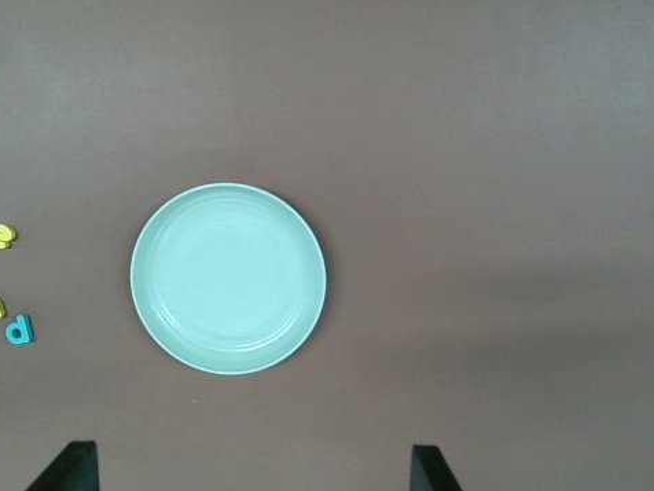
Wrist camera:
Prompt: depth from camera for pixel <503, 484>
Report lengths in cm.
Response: 60.3 cm

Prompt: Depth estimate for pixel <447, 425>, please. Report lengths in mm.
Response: 589 mm

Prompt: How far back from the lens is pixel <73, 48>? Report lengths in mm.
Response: 516 mm

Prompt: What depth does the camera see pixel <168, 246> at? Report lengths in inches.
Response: 21.3 in

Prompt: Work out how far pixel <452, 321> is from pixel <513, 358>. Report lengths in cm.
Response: 7.9 cm

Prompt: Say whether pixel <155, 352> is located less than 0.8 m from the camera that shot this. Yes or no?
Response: yes

